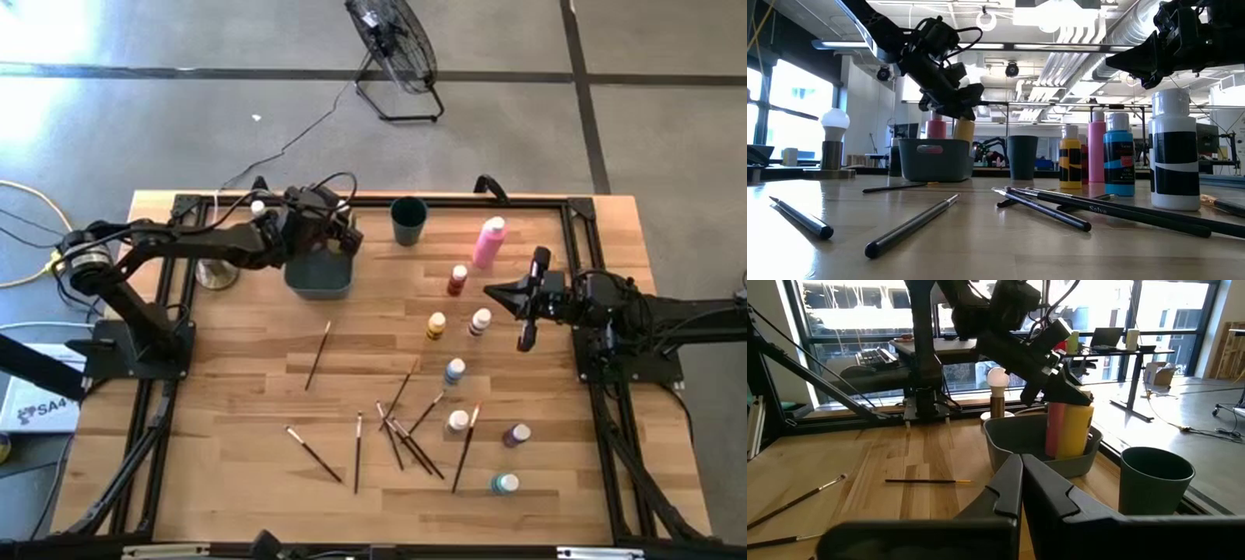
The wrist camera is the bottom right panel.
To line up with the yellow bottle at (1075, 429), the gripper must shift right.
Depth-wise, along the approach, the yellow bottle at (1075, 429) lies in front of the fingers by 0.301 m.
